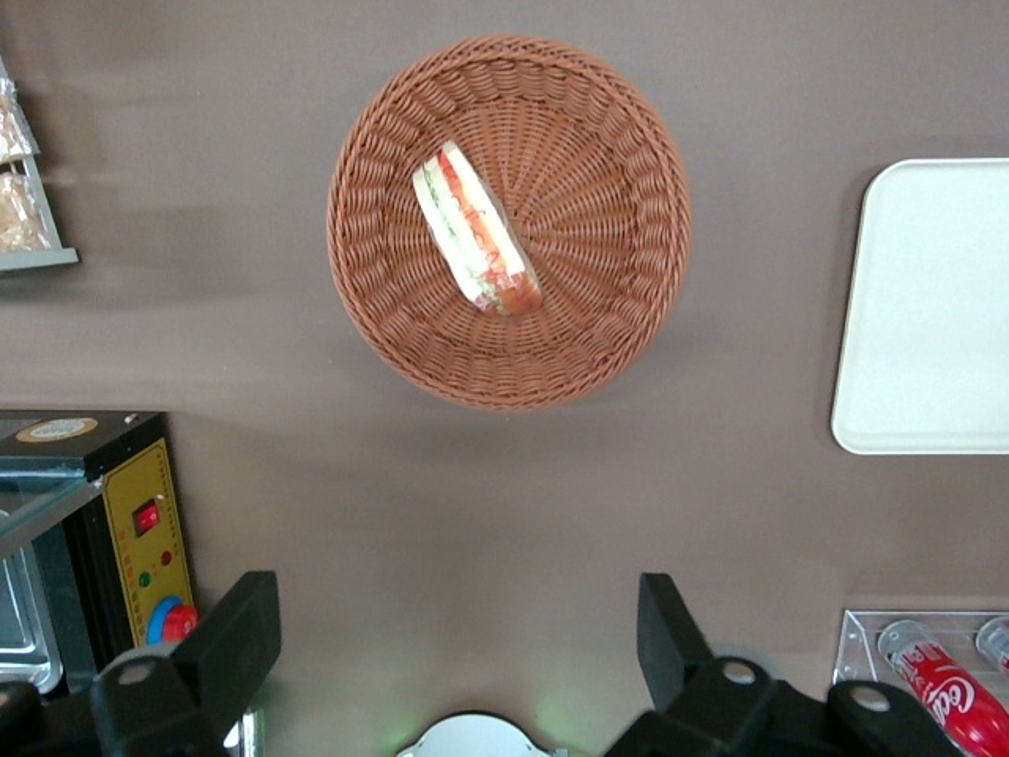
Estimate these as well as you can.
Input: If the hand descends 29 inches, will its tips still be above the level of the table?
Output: no
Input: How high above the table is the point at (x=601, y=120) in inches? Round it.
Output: 1 inch
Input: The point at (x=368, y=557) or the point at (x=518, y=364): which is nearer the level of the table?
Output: the point at (x=368, y=557)
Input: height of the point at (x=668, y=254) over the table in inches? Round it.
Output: 2 inches
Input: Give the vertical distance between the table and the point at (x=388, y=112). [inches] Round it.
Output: 2 inches
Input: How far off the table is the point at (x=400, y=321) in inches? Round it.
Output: 1 inch
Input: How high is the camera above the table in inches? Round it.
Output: 22 inches
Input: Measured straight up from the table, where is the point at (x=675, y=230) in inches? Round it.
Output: 2 inches
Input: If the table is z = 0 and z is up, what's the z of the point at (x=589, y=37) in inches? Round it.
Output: 0 inches
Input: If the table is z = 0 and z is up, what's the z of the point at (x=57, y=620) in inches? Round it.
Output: 5 inches
